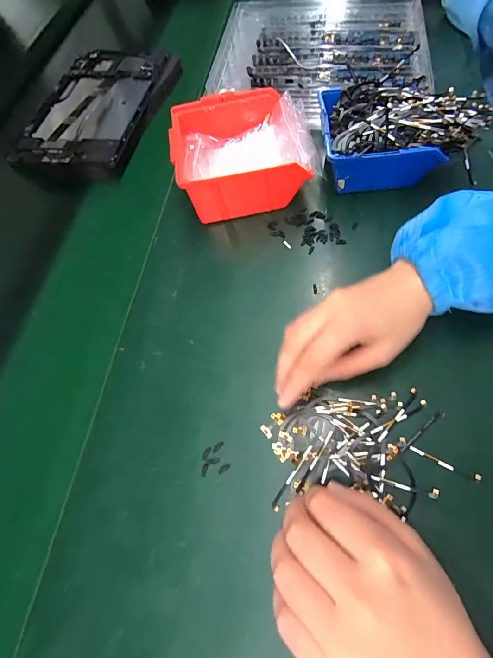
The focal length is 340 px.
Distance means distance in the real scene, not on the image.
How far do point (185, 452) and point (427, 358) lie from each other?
21.4 cm

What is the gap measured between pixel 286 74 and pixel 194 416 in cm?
40.9

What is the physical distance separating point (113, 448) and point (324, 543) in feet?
0.61

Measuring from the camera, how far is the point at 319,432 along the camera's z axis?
0.27 meters

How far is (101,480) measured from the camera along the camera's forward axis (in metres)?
0.30

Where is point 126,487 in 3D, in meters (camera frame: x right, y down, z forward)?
(-0.087, 0.118, 0.291)

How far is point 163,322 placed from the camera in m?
0.34

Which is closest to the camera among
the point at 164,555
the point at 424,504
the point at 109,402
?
the point at 424,504

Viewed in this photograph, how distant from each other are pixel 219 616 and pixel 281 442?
113 mm

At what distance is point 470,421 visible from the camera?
25.1cm

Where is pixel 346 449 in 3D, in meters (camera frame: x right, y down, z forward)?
(0.080, 0.091, 0.262)

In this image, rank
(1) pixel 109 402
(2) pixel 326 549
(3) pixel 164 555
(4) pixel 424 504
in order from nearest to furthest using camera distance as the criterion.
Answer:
(2) pixel 326 549 < (4) pixel 424 504 < (3) pixel 164 555 < (1) pixel 109 402

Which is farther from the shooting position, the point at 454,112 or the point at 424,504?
the point at 454,112

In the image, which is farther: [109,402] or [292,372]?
[109,402]

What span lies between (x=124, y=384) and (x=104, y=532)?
0.356ft

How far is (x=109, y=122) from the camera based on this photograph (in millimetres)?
468

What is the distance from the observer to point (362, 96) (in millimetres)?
332

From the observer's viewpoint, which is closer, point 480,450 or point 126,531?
point 480,450

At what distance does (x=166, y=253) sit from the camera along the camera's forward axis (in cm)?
37.1

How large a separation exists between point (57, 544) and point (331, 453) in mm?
211

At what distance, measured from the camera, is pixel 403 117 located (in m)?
0.30

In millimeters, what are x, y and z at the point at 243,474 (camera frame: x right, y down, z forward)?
(1, 110, 277)

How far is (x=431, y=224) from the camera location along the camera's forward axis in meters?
0.25
